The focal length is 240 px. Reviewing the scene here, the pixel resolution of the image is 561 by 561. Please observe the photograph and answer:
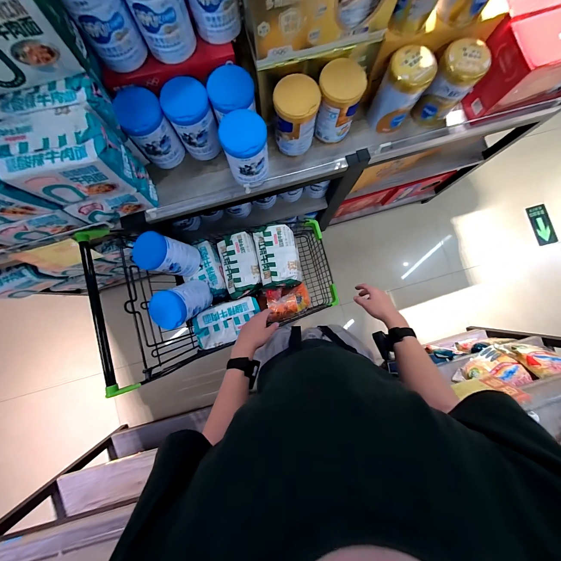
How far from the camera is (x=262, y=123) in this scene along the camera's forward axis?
25.56 inches

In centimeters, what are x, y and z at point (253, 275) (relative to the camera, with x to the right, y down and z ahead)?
(-10.0, -1.7, 91.0)

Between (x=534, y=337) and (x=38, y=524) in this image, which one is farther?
(x=534, y=337)

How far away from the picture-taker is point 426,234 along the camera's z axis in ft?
5.67

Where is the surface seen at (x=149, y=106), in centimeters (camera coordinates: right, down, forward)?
(-35.7, -47.1, 66.2)

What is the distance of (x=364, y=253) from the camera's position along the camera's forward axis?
69.85 inches

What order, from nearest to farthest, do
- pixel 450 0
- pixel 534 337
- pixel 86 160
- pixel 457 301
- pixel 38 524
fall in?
pixel 86 160
pixel 450 0
pixel 38 524
pixel 534 337
pixel 457 301

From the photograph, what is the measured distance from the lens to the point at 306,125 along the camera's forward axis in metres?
0.71

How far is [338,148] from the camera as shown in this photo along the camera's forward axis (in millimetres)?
862

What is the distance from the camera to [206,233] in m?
1.12

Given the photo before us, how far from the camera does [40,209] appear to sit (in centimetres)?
66.5

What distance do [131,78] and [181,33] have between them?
17.4cm

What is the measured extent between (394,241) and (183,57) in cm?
160.0

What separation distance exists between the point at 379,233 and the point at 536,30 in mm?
1162

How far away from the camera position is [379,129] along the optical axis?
83.1 cm

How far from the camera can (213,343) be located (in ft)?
2.91

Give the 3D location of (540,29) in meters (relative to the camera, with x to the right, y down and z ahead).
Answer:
(0.681, -0.657, 0.638)

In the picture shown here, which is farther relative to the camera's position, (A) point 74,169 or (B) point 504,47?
(B) point 504,47

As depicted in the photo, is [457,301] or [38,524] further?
[457,301]

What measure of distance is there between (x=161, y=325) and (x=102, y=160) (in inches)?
19.17

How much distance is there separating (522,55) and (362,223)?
3.555ft

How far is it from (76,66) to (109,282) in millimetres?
1147

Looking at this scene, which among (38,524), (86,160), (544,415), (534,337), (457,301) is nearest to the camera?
(86,160)
